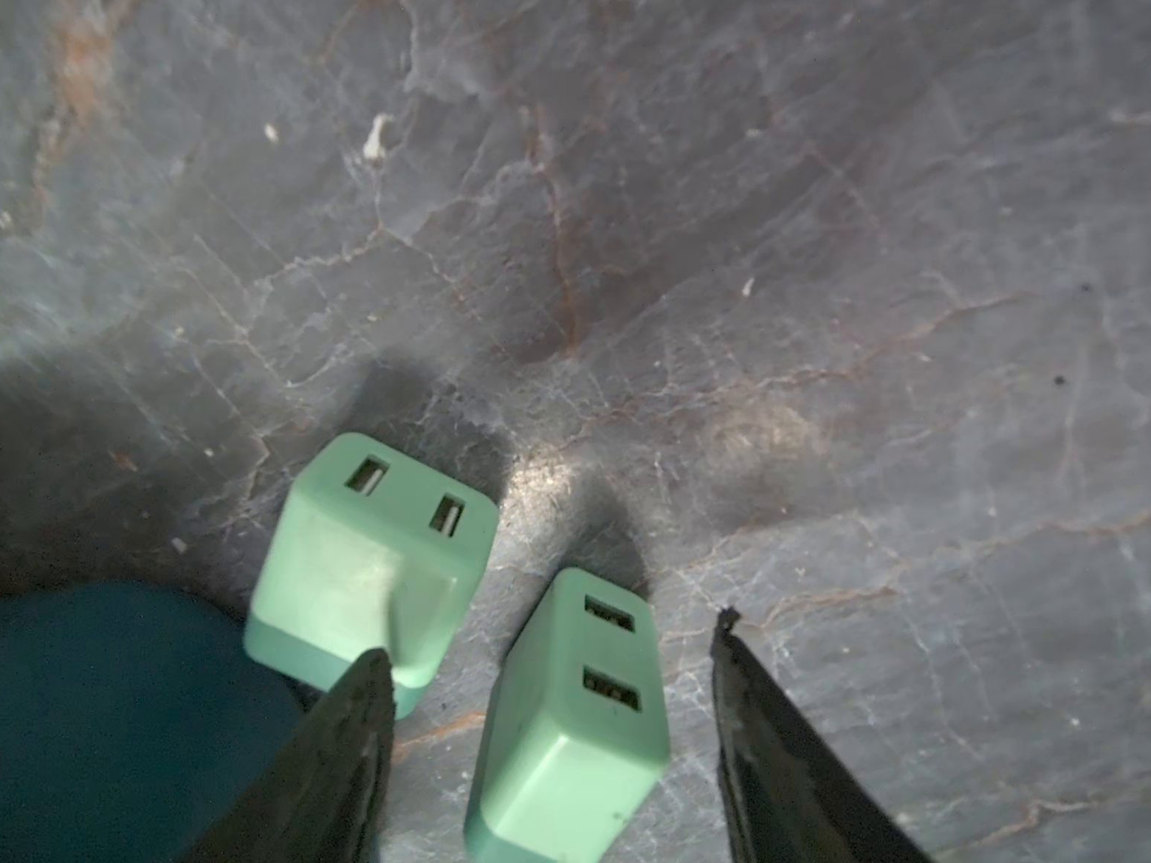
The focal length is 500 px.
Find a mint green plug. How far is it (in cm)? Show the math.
Position in the image: (383, 538)
Edges: (274, 532), (463, 616)
Span in pixels = sqrt((463 - 274)^2 + (616 - 532)^2) = 207 px
Physical span: about 3.9 cm
Distance from the camera = focal length * physical span / span in pixels = 500 * 3.9 / 207 = 9.4 cm
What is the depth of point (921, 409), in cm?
9.9
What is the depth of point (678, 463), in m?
0.11
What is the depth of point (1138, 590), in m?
0.11
